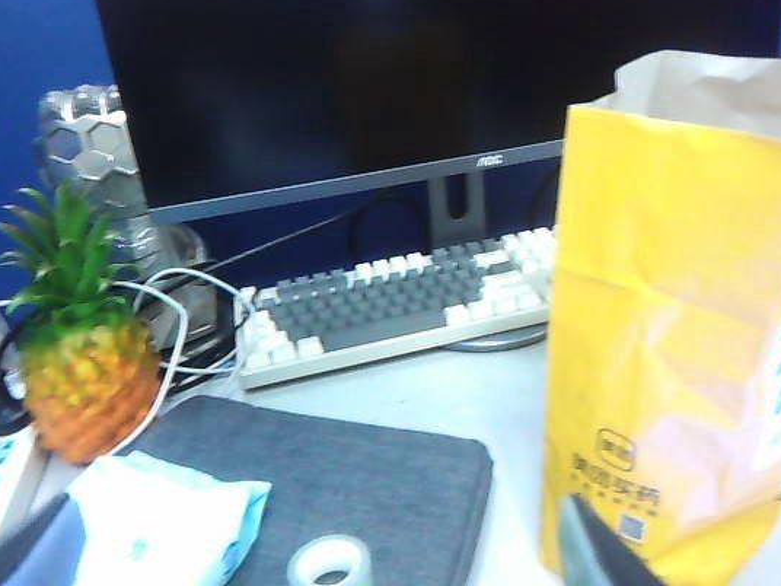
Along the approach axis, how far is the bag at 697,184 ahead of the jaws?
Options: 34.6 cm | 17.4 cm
17.4 cm
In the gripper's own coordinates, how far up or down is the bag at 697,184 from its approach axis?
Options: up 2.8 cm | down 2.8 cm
down 2.8 cm
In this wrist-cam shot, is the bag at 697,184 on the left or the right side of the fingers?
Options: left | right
right
